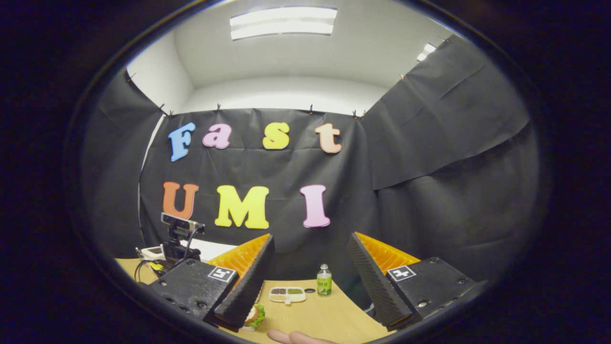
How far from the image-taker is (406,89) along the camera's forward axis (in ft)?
2.146

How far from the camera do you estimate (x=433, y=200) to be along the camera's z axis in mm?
512

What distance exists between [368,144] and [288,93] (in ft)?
3.448

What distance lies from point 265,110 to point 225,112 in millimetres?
341

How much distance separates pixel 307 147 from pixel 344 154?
272mm

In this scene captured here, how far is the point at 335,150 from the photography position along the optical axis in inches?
42.64

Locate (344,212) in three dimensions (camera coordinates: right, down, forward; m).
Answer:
(0.243, 0.272, 0.937)

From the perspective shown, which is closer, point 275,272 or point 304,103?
point 275,272

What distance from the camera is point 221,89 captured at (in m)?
1.363

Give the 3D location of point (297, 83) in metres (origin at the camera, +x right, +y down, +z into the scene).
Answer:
(-0.109, -1.268, 1.554)

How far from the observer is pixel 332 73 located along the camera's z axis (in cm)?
163.0

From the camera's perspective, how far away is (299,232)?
2.856 ft

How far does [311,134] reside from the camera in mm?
1127

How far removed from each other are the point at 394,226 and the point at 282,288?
2.365 feet

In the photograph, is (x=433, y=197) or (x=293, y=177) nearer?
(x=433, y=197)

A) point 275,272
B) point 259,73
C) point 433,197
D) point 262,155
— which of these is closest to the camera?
point 433,197

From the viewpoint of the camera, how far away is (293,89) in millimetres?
1484

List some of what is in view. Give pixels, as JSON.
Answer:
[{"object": "sandwich", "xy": [254, 316]}]
